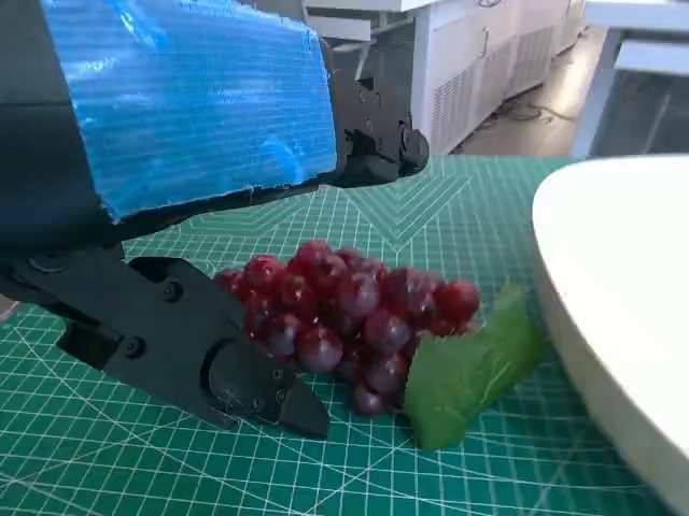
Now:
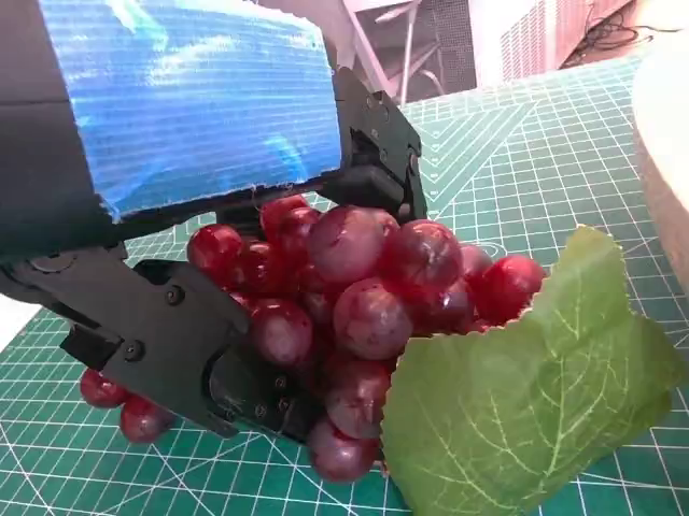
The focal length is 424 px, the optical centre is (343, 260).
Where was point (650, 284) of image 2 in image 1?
[525, 309]
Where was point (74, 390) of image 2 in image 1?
hidden
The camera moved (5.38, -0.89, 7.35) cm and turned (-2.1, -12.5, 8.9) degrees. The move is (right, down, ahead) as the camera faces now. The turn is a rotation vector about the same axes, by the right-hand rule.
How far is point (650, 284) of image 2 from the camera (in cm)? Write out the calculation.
In image 1: (525, 309)
Lens distortion: small
Corrected for the turn = (525, 309) rotated by (2.1, 12.5, -8.9) degrees = (652, 259)
Parallax in y = 259 - 284 = -25 px
Pixels from centre = 259 - 260 = -1 px
Depth = (focal length * move down - pixels from centre * move ahead) / parallax = (424 * (-0.89) - (-1) * 7.35) / (-25) = (-377.36 - (-7.35)) / (-25) = -370.01 / (-25) = 14.8 cm
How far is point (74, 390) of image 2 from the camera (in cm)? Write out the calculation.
In image 1: hidden, so can't triangulate
Estimated depth ~ 19.5 cm
